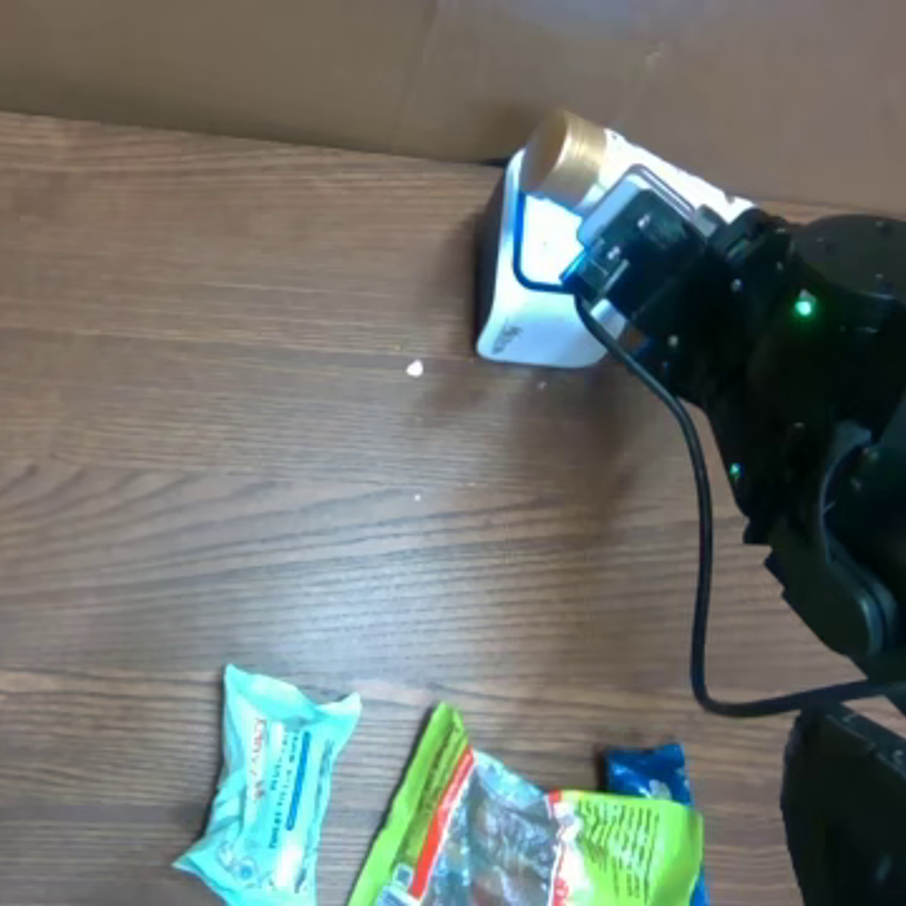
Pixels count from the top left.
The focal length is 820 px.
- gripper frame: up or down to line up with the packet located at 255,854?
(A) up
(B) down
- (B) down
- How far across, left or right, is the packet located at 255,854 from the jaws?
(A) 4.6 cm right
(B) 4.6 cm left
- (B) 4.6 cm left
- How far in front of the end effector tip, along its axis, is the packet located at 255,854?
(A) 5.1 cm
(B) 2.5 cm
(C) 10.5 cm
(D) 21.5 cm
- (D) 21.5 cm
